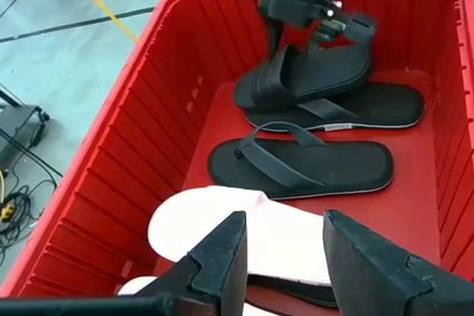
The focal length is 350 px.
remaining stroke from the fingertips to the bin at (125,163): 35.4 centimetres.
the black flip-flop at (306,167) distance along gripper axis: 40.1 centimetres.
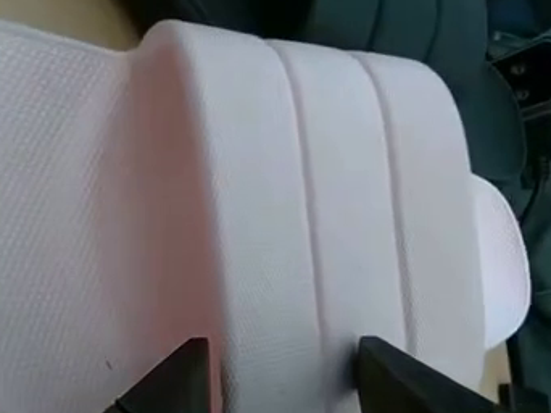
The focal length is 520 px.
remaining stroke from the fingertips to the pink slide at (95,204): 1.0 centimetres.
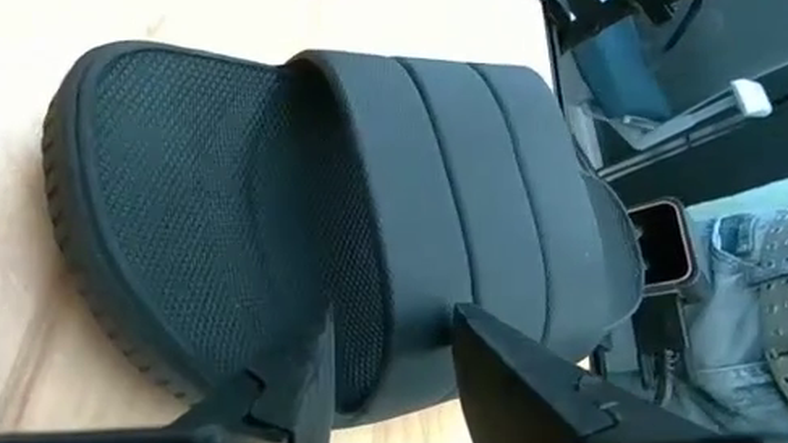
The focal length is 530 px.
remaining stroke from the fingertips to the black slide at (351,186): 1.5 centimetres.
